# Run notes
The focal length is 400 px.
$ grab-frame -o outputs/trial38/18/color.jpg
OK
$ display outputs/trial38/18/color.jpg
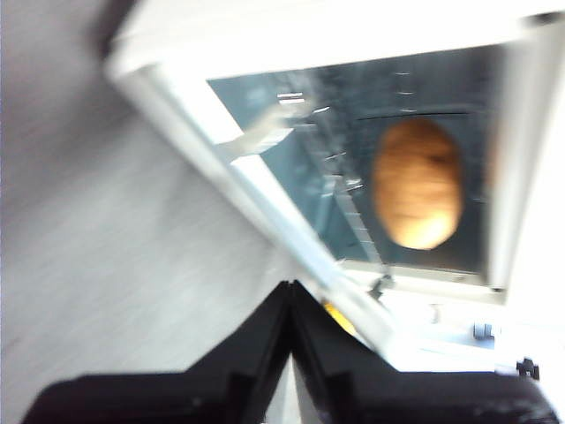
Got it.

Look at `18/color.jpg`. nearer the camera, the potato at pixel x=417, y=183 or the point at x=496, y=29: the point at x=496, y=29
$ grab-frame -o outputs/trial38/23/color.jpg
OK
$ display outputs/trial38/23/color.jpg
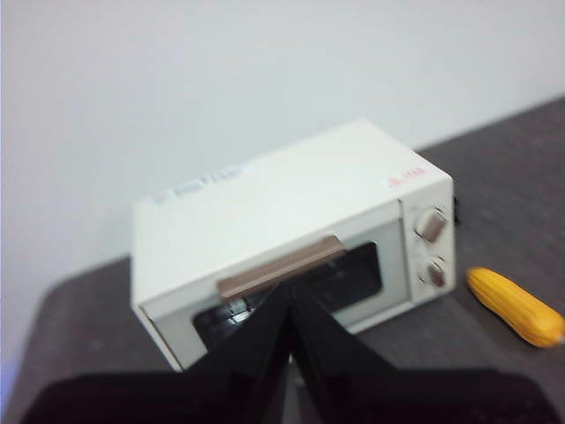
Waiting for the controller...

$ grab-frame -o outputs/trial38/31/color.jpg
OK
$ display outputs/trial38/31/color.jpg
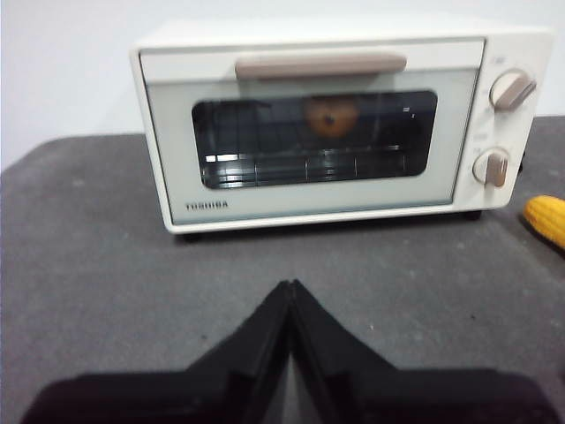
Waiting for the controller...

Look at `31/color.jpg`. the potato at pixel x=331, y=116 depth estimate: 36.2 cm
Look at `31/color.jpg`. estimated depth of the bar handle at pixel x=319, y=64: 31.3 cm
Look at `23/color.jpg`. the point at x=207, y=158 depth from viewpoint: 77.5 cm
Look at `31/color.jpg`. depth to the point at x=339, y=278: 37.5 cm
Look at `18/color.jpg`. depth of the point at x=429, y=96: 31.4 cm
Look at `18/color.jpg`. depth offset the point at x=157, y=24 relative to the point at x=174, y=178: -11.0 cm
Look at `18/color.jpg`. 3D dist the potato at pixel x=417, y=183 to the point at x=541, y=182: 8.1 cm
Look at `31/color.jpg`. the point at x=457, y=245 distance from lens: 41.7 cm
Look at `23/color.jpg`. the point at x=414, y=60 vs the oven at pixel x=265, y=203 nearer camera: the oven at pixel x=265, y=203
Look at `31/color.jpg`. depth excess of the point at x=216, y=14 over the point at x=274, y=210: 27.3 cm
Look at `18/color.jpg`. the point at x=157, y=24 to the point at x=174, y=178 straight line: 12.4 cm
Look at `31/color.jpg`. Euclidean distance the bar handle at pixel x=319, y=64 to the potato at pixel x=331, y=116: 5.8 cm
